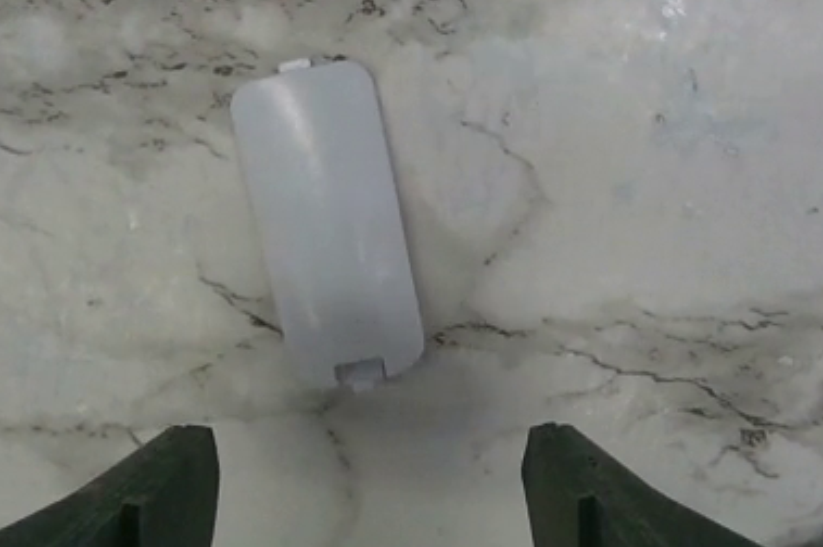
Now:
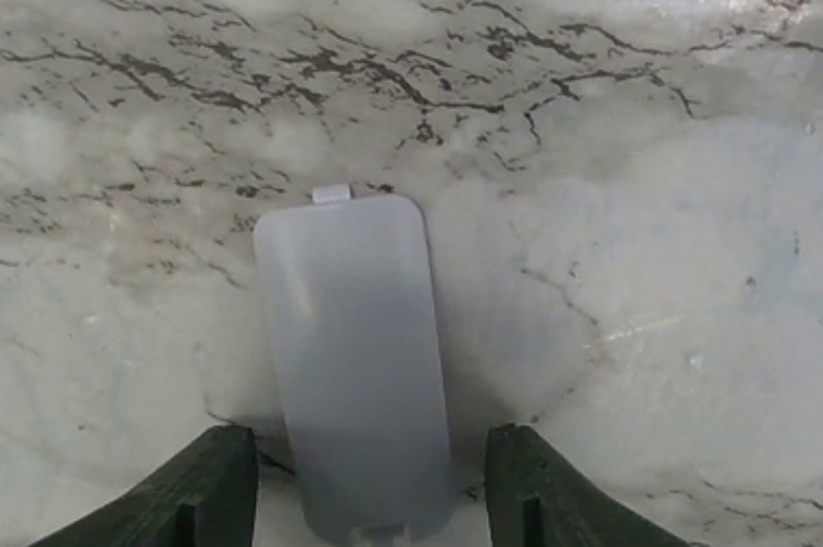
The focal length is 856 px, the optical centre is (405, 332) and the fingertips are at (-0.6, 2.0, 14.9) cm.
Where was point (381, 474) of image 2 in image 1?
[355, 316]
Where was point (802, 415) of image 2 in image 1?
[721, 240]
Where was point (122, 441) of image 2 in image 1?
[126, 313]
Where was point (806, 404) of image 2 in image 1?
[723, 229]
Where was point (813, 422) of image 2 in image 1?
[731, 246]
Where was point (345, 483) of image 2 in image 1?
[325, 330]
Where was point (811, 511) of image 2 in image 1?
[742, 332]
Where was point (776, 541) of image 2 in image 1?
[716, 365]
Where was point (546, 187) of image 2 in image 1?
[475, 47]
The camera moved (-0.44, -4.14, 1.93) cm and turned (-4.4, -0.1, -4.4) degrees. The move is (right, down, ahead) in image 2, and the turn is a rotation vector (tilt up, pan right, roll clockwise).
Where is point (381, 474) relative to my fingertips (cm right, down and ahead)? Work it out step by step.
In image 1: (355, 316)
Lens distortion: small
With the camera's turn undone = (355, 316) rotated by (4.4, 0.1, 4.4) degrees = (360, 246)
Shift in y = 246 - 474 = -228 px
Pixels from centre = 246 - 332 = -86 px
Depth = (focal length * move down - pixels from centre * move ahead) / shift = (856 * (-4.14) - (-86) * 1.93) / (-228) = (-3543.84 - (-165.98)) / (-228) = -3377.86 / (-228) = 14.8 cm
Right of the camera = (x - centre x) * depth / focal length = (381 - 405) * 14.8 / 856 = -0.4 cm
Down from the camera = (y - centre y) * depth / focal length = (474 - 332) * 14.8 / 856 = 2.5 cm
Offset = (right, down, depth) - fingertips = (-0.4, 2.5, 14.8) - (-0.6, 2.0, 14.9) = (0.2, 0.5, -0.1) cm
Is that point where the fingertips would close? yes
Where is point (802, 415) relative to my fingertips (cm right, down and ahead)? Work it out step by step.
In image 1: (721, 240)
Lens distortion: small
With the camera's turn undone = (721, 240) rotated by (4.4, 0.1, 4.4) degrees = (735, 198)
Shift in y = 198 - 415 = -217 px
Pixels from centre = 198 - 332 = -134 px
Depth = (focal length * move down - pixels from centre * move ahead) / shift = (856 * (-4.14) - (-134) * 1.93) / (-217) = (-3543.84 - (-258.62)) / (-217) = -3285.22 / (-217) = 15.1 cm
Right of the camera = (x - centre x) * depth / focal length = (802 - 405) * 15.1 / 856 = 7.0 cm
Down from the camera = (y - centre y) * depth / focal length = (415 - 332) * 15.1 / 856 = 1.5 cm
Offset = (right, down, depth) - fingertips = (7.0, 1.5, 15.1) - (-0.6, 2.0, 14.9) = (7.6, -0.5, 0.2) cm
Is that point where the fingertips would close? no
